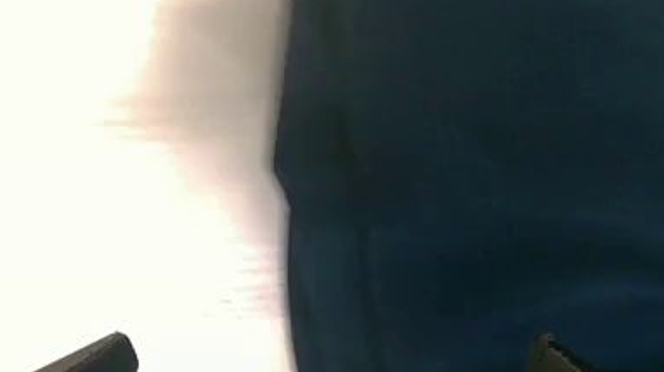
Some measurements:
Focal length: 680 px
fingertip-to-shorts at (527,248) lateral offset ... right: 0.058 m
fingertips to the shorts at (527,248) along approach axis ... 0.054 m
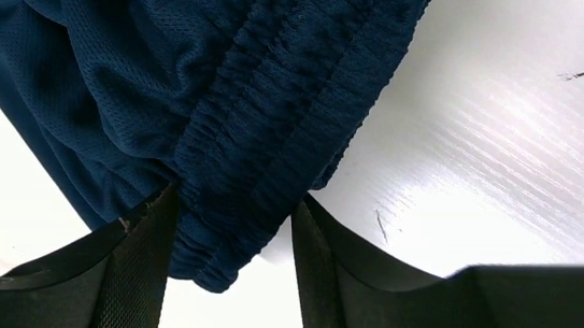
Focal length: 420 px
fingertip-to-gathered waistband at (272,132) lateral offset ... right: 0.013 m
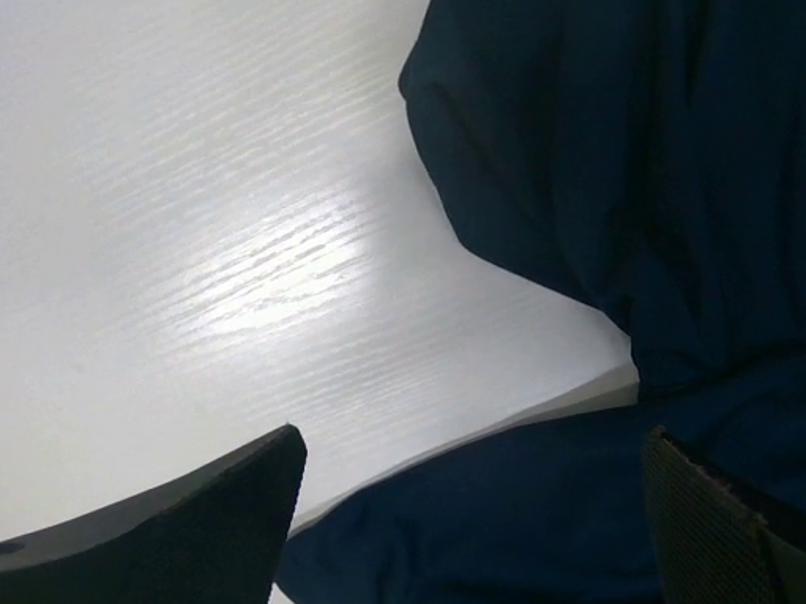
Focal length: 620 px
fingertip-to-fabric at (746,221) lateral offset ... right: 0.101 m
